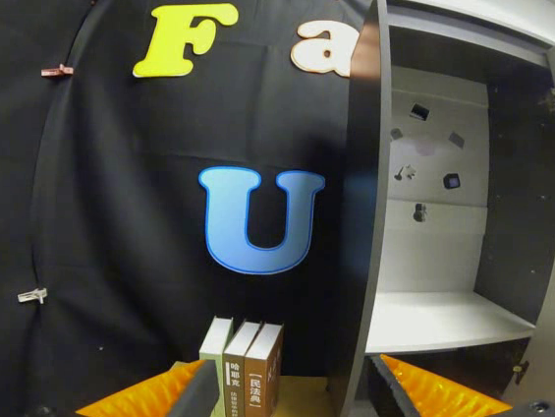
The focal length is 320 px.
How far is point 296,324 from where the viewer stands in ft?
2.740

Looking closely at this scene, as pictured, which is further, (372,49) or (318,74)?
(318,74)

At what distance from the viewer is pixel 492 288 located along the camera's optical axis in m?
0.602

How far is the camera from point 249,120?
2.697 feet

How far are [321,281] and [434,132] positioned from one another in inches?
21.38

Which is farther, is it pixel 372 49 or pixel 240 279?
pixel 240 279

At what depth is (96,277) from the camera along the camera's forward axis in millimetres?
752

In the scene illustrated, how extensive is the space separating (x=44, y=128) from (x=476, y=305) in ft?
3.970

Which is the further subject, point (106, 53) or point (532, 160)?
point (106, 53)

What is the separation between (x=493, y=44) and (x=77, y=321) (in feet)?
4.092

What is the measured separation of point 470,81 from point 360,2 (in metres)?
0.495

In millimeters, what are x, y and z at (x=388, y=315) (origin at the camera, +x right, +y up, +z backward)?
(210, -231, -541)

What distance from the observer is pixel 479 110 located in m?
0.689

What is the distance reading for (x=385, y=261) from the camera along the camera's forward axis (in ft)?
2.296

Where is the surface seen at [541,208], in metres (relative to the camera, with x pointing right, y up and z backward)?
(0.523, 0.005, -0.461)

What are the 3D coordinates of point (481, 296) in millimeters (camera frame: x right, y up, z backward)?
(507, -248, -634)

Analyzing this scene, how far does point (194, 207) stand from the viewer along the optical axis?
81.5 centimetres

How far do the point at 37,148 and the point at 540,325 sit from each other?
123.8cm

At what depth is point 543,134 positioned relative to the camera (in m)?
0.451

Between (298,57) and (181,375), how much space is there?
0.924 meters

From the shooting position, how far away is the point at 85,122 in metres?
0.723
